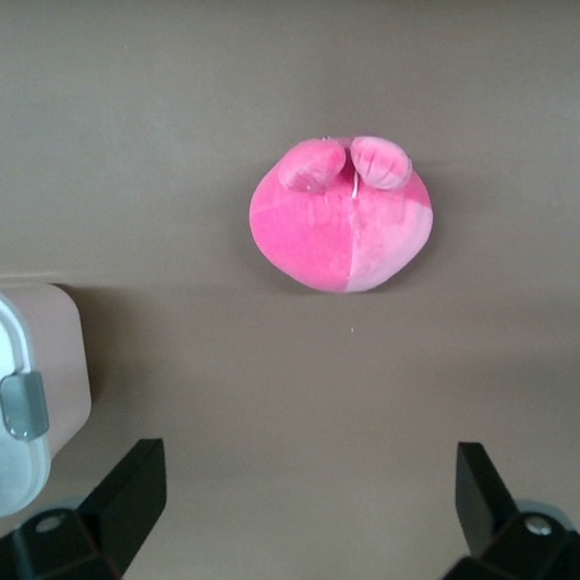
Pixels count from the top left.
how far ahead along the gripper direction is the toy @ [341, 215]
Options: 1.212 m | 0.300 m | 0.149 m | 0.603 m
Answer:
0.300 m
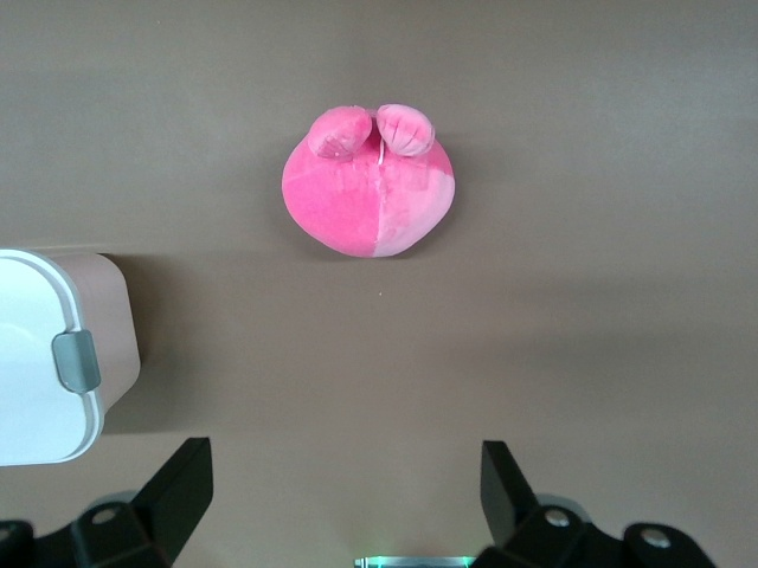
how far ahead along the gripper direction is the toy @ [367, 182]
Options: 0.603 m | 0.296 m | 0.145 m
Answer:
0.296 m
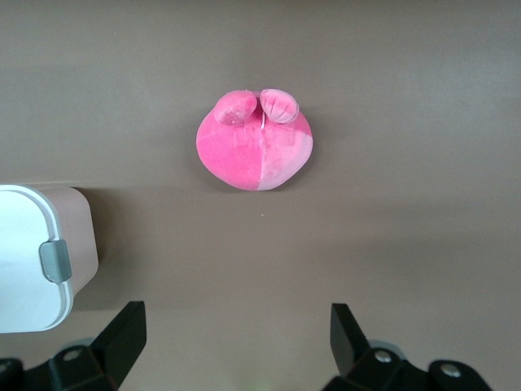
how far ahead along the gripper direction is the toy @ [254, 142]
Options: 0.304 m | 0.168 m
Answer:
0.304 m
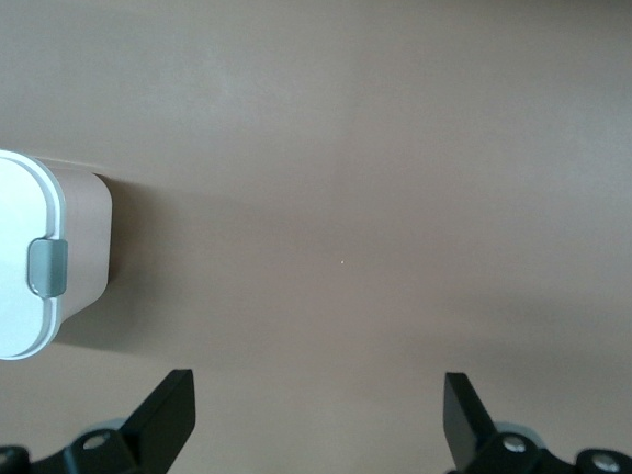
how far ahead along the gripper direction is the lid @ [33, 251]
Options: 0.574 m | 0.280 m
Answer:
0.280 m
